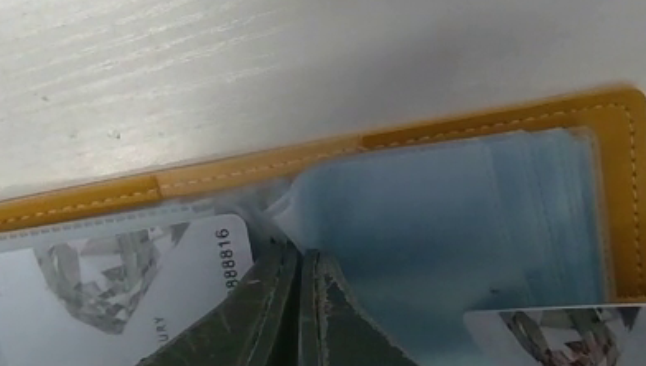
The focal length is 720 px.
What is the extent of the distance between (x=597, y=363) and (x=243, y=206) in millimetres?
77

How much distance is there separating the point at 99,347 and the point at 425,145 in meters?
0.080

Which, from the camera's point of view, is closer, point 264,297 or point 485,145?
point 264,297

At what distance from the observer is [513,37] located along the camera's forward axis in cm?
14.1

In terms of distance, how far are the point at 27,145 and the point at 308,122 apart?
0.058m

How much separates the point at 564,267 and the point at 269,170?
63 millimetres

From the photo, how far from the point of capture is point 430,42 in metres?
0.141

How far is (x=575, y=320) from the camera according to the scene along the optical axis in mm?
139

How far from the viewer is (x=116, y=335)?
0.149 metres

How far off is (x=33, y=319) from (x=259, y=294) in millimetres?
62

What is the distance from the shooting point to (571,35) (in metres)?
0.141

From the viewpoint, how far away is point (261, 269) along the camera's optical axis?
126mm

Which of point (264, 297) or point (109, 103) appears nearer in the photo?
point (264, 297)

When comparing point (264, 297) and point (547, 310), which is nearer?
point (264, 297)

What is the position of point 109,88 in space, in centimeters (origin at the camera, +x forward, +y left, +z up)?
(14.3, 4.3, 1.9)

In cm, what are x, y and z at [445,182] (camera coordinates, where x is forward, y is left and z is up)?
(14.0, -2.4, 0.0)

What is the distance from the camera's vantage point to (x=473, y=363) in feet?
0.497

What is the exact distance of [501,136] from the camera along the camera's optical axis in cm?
14.0

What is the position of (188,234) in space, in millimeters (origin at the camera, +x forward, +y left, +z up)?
(142, 27, -10)

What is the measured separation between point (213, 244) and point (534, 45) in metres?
0.075

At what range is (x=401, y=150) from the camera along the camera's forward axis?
0.143 metres
